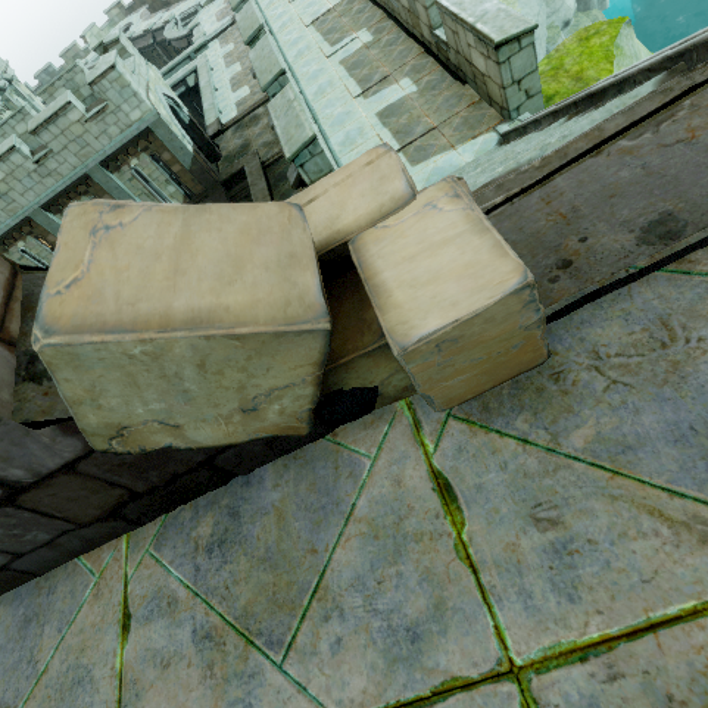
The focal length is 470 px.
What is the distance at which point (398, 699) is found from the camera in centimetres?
119

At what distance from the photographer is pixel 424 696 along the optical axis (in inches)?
45.9

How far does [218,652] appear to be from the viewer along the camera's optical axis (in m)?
1.43

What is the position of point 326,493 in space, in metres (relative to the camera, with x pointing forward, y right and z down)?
(1.53, -0.10, 0.45)

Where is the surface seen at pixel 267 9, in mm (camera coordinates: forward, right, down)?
(15676, -3019, -11870)

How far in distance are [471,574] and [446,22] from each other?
930 centimetres

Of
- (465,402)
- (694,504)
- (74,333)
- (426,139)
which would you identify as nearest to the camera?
(74,333)

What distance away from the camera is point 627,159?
5.56ft

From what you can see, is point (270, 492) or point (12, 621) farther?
point (12, 621)

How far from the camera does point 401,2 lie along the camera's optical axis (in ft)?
33.0

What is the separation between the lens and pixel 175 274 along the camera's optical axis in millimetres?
1140

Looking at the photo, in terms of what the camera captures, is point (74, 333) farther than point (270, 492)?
No

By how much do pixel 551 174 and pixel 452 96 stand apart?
26.6ft

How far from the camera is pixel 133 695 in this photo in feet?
4.84

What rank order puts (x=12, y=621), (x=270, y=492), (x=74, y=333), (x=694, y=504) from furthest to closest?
(x=12, y=621) > (x=270, y=492) > (x=694, y=504) > (x=74, y=333)

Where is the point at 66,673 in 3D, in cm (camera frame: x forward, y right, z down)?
(162, -101, 111)

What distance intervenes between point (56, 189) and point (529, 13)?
111 ft

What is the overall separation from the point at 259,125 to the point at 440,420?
23711 mm

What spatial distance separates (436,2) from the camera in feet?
26.2

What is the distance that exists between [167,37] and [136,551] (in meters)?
45.3

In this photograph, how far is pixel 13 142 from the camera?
16206 mm

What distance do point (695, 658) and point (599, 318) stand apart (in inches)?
32.7
